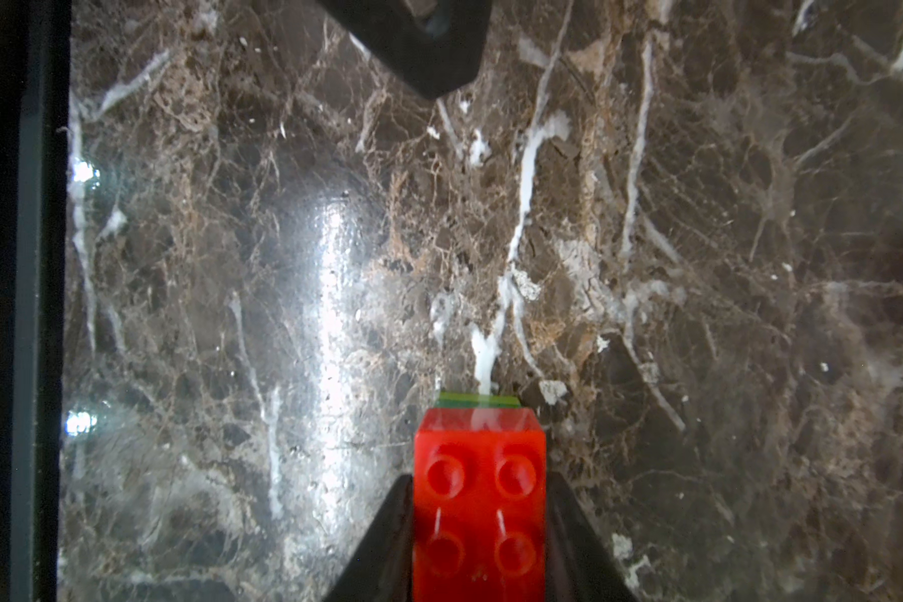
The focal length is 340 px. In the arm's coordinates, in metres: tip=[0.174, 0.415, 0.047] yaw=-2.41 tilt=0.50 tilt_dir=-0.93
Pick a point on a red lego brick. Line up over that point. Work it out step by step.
Red lego brick: at (479, 448)
Where the gripper would land: (482, 491)
Gap right in the image: about -0.002 m
Gap up in the image: about 0.016 m
Image right, in the arm's axes = (cos(yaw), sin(yaw)) = (cos(-2.41), sin(-2.41)) = (-0.744, -0.668)
Image up, in the arm's axes = (-sin(yaw), cos(yaw)) = (0.668, -0.744)
Move = gap right * image right + gap up * image up = -0.002 * (-0.744, -0.668) + 0.016 * (0.668, -0.744) = (0.012, -0.011) m
Goal = tip + move = (0.174, 0.415) + (0.012, -0.011) = (0.186, 0.404) m
Distance to move = sqrt(0.012^2 + (-0.011)^2) = 0.016 m
Already lined up (within 0.02 m)? 0.016 < 0.02, so yes
